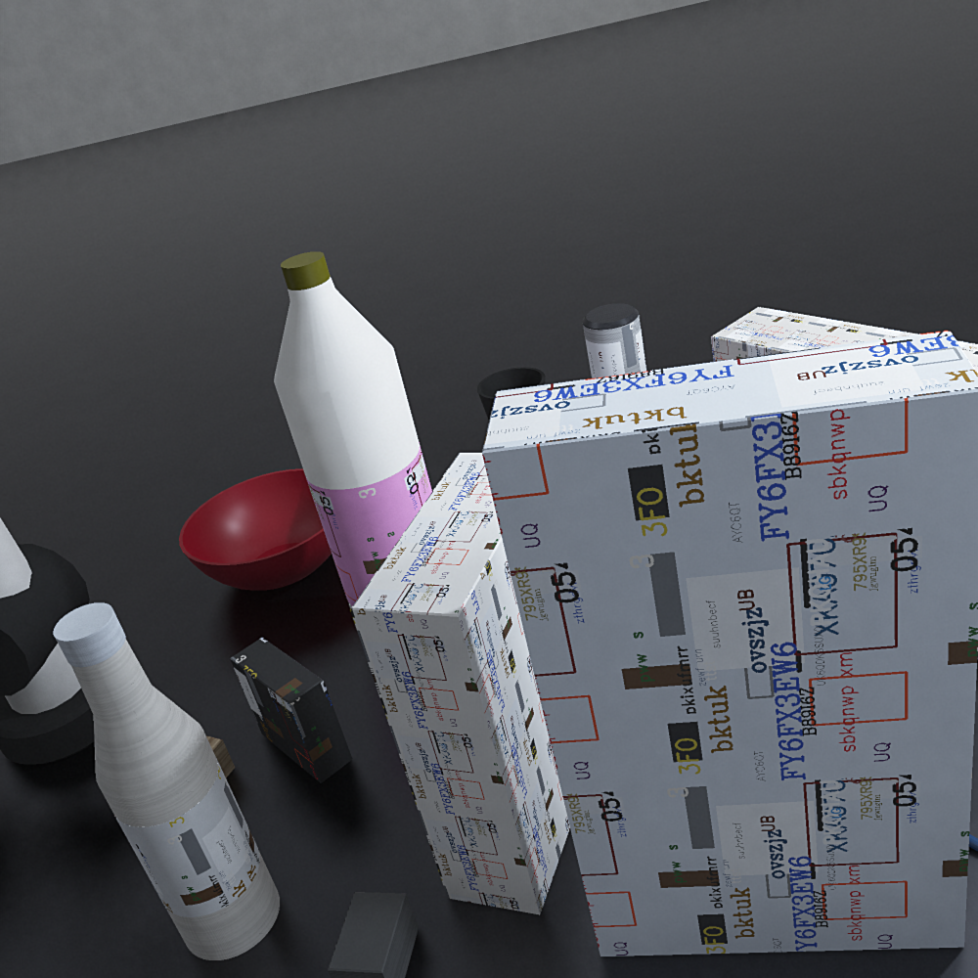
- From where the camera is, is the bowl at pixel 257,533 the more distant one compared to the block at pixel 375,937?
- Yes.
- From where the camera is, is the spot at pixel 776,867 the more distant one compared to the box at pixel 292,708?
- No.
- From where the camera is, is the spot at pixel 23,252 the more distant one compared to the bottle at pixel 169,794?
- Yes.
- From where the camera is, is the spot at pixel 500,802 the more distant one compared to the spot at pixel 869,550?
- Yes.
